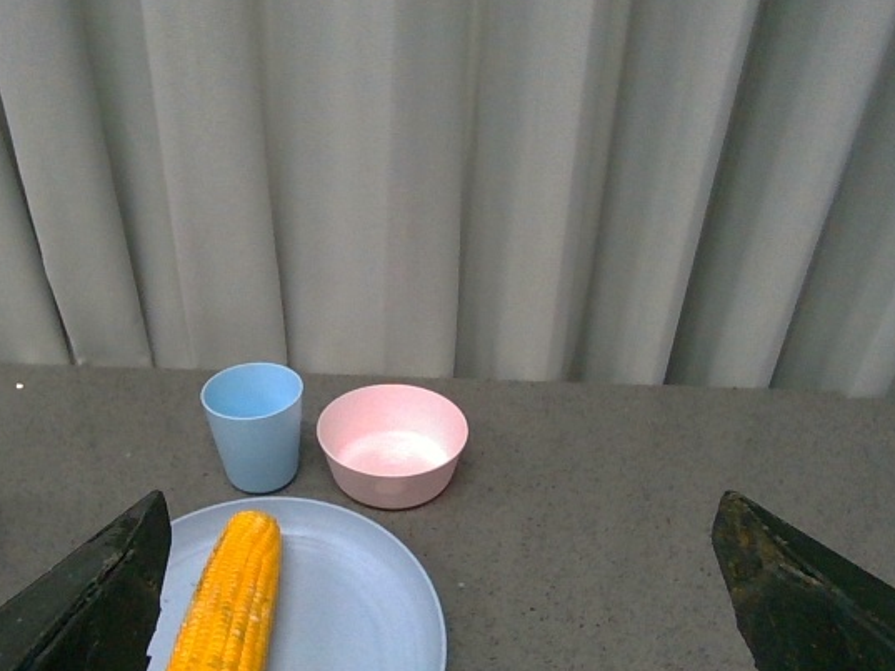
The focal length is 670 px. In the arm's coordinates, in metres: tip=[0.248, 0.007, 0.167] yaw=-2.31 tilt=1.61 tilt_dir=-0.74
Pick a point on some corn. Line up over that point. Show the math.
Corn: at (220, 626)
Where the gripper would land: below the picture
Offset right in the picture: about -0.099 m
Offset up in the picture: about 0.174 m
Picture right, in the arm's axes = (cos(yaw), sin(yaw)) = (cos(-2.31), sin(-2.31)) = (-0.674, -0.739)
Picture up, in the arm's axes = (-sin(yaw), cos(yaw)) = (0.739, -0.674)
Move = offset right * picture right + offset up * picture up = -0.099 * (-0.674, -0.739) + 0.174 * (0.739, -0.674) = (0.195, -0.044) m
Target = tip + move = (0.248, 0.007) + (0.195, -0.044) = (0.443, -0.037) m
Distance to move = sqrt(0.195^2 + (-0.044)^2) = 0.200 m
Lined up already (within 0.02 m)? 0.200 >= 0.02, so no
